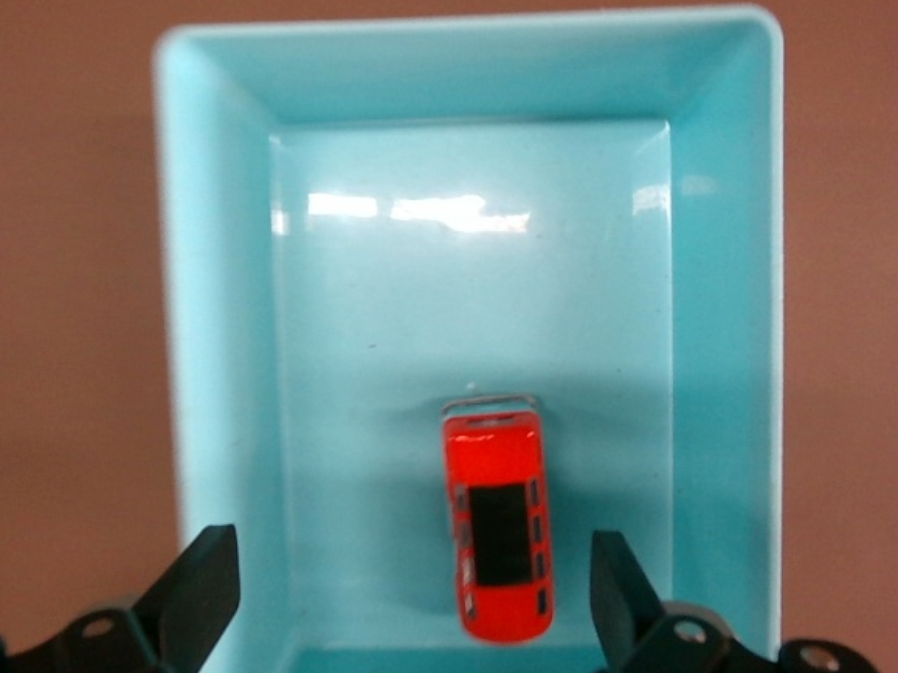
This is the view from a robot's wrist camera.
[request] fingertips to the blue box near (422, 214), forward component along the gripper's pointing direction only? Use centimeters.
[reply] About 17.9 centimeters, forward only.
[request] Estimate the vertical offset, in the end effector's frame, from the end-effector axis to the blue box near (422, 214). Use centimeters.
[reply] The gripper should go 10.1 centimeters up.
